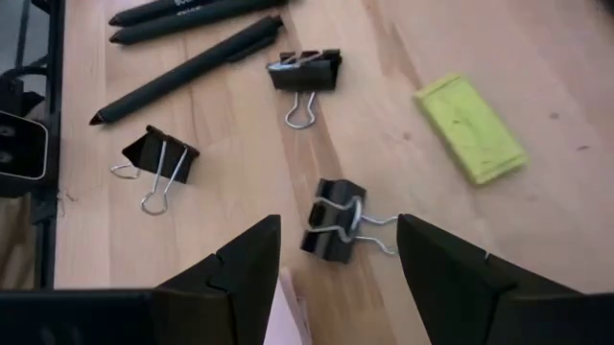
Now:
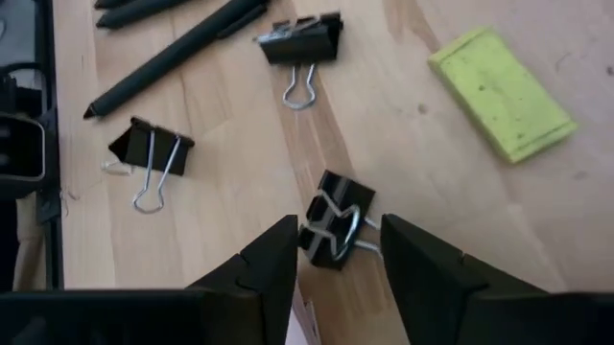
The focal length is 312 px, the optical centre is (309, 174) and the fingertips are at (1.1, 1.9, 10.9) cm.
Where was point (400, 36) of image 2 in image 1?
[390, 75]
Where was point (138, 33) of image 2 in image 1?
[150, 51]
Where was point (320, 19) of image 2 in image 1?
[323, 54]
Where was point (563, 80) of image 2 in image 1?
[518, 120]
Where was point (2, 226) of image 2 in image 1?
out of view
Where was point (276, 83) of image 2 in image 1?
[280, 106]
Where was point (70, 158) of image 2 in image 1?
[71, 161]
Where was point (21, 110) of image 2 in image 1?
[26, 112]
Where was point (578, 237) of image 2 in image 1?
[530, 249]
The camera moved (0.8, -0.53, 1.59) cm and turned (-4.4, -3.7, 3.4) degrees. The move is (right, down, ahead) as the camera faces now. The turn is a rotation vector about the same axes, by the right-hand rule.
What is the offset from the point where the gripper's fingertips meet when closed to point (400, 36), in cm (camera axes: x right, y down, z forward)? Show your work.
In image 1: (390, 75)
Lens distortion: small
With the camera's turn undone = (390, 75) rotated by (4.4, 3.7, -3.4) degrees = (408, 40)
Shift in x = 408 - 400 = 8 px, too small to triangulate
Depth ≈ 12.3 cm
Right of the camera = (x - centre x) × depth / focal length = (400 - 309) × 12.3 / 312 = 3.6 cm
Down from the camera = (y - centre y) × depth / focal length = (36 - 174) × 12.3 / 312 = -5.4 cm
Offset = (right, down, depth) - fingertips = (3.6, -5.4, 12.3) - (1.1, 1.9, 10.9) = (2.5, -7.3, 1.4) cm
Would closing now pinch that exact spot? no
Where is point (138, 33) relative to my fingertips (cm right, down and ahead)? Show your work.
In image 1: (150, 51)
Lens distortion: small
With the camera's turn undone = (150, 51) rotated by (4.4, 3.7, -3.4) degrees = (162, 36)
Shift in x = 162 - 138 = 24 px
Pixels from centre = 162 - 309 = -147 px
Depth = (focal length × move right - pixels from centre × move ahead) / shift = (312 × 0.8 - (-147) × 1.59) / 24 = (249.6 - (-233.73)) / 24 = 483.33 / 24 = 20.1 cm
Right of the camera ≈ -11.1 cm
Down from the camera ≈ -9.3 cm
Offset = (right, down, depth) - fingertips = (-11.1, -9.3, 20.1) - (1.1, 1.9, 10.9) = (-12.2, -11.2, 9.2) cm
Would closing now pinch that exact spot? no
